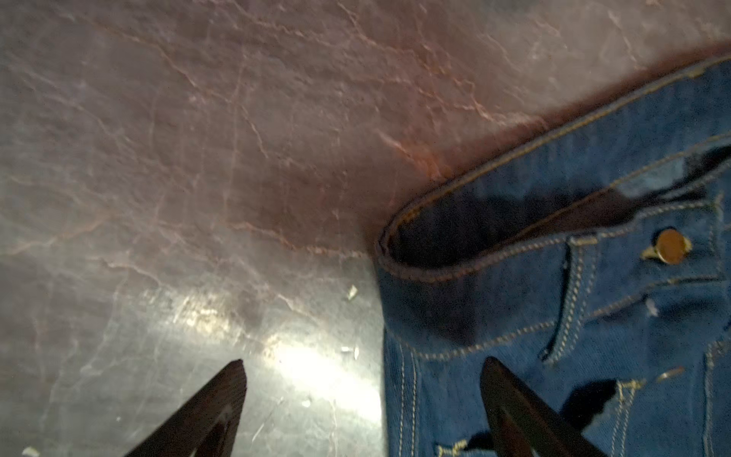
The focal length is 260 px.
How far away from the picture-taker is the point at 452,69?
111 mm

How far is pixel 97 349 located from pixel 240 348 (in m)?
0.054

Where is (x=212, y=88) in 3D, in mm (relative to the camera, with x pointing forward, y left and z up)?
(95, 56, 48)

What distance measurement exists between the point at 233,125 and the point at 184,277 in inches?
2.38

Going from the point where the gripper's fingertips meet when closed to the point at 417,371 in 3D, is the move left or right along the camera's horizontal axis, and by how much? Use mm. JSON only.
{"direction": "right", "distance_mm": 26}

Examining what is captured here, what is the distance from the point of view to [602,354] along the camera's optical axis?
133mm

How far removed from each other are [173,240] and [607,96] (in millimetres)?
207

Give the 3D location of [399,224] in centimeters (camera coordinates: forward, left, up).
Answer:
(10.9, -1.6, 0.1)

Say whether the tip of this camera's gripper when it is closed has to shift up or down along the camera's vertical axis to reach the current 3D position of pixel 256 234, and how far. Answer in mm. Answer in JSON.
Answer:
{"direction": "up", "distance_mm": 48}

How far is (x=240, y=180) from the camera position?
10.2 cm

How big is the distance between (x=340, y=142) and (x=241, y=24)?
5.2 cm

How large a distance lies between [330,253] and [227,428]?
66mm

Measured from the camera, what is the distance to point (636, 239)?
0.124 metres

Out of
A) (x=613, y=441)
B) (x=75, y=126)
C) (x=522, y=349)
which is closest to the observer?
(x=75, y=126)

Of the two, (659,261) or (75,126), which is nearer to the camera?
(75,126)

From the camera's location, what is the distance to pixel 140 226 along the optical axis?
99 millimetres

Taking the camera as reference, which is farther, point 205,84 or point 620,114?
point 620,114

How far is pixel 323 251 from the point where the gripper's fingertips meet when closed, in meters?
0.048

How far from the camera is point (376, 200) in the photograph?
0.374ft

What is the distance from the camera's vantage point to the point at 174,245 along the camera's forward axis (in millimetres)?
102

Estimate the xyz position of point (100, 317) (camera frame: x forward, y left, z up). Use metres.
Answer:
(0.102, 0.104, -0.034)

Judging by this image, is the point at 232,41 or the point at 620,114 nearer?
the point at 232,41

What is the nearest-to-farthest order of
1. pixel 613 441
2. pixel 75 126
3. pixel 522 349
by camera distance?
pixel 75 126 → pixel 522 349 → pixel 613 441

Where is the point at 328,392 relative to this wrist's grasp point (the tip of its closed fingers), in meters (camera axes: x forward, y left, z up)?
(0.032, 0.016, -0.025)

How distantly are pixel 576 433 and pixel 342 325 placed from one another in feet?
0.280

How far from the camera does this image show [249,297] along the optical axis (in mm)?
111

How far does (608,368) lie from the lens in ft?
0.447
